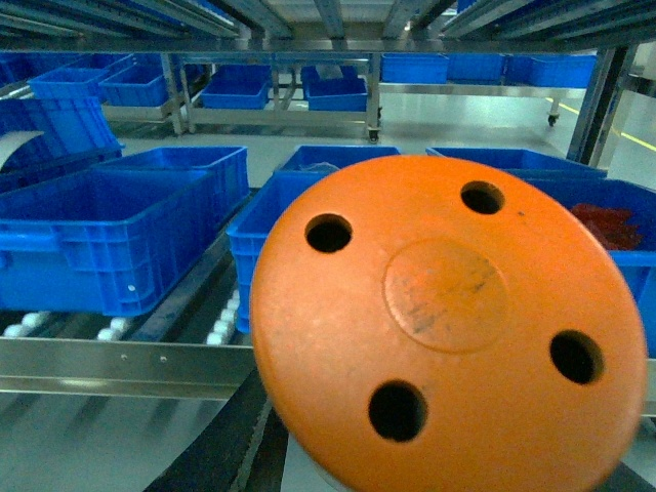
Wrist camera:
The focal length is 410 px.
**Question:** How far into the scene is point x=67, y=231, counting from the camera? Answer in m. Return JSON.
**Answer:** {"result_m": 0.604}

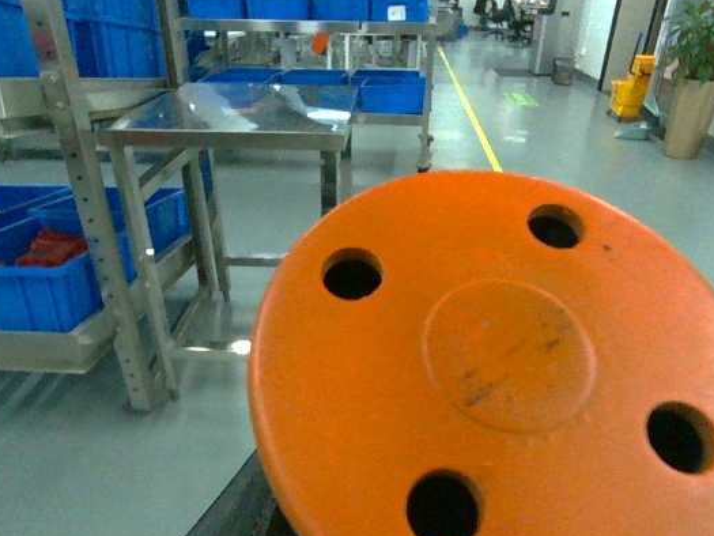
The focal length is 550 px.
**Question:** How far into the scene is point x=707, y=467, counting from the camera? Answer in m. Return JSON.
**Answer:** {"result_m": 0.072}

